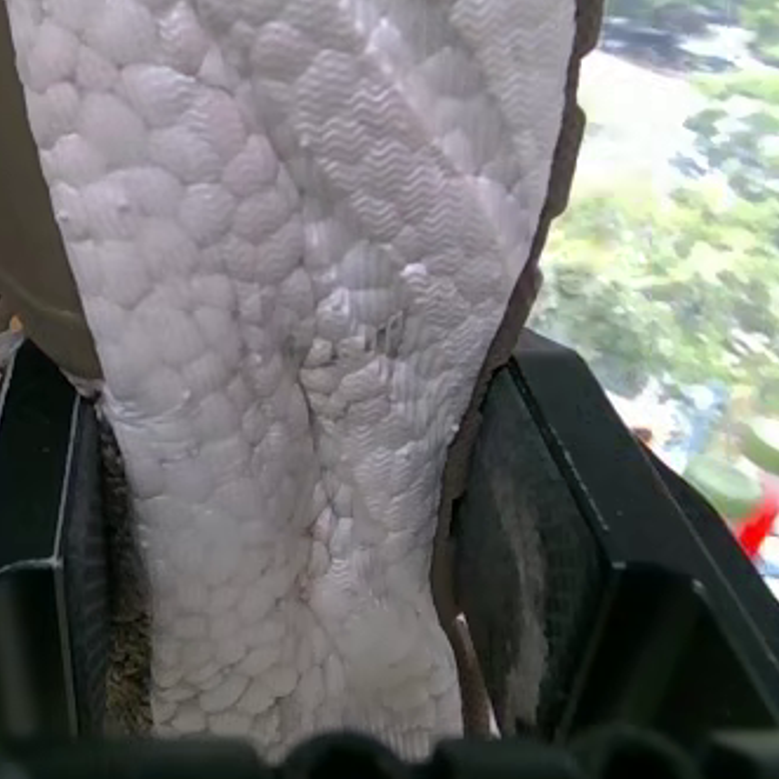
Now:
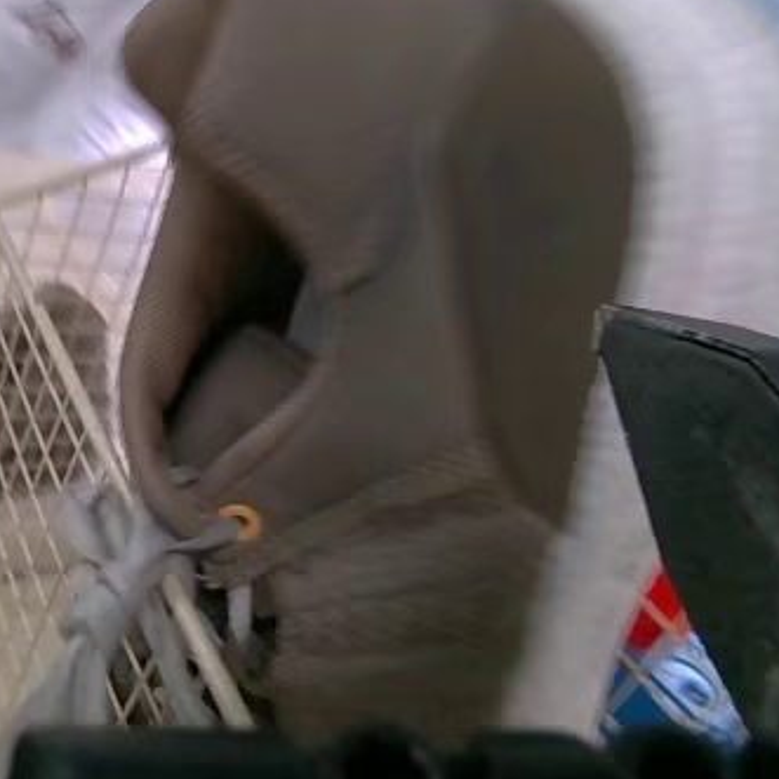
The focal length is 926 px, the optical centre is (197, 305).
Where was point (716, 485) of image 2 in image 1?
on the gripper
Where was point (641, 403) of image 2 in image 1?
on the gripper
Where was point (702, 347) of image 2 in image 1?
on the gripper
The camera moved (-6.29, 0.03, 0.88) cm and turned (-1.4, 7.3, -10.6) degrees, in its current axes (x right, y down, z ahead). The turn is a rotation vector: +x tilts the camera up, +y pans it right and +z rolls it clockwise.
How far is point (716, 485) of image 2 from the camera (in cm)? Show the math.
In image 1: it moves with the camera, so can't triangulate
Depth by eye ≈ 8.1 cm
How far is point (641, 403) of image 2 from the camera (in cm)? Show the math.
In image 1: it moves with the camera, so can't triangulate
Depth by eye ≈ 9.5 cm
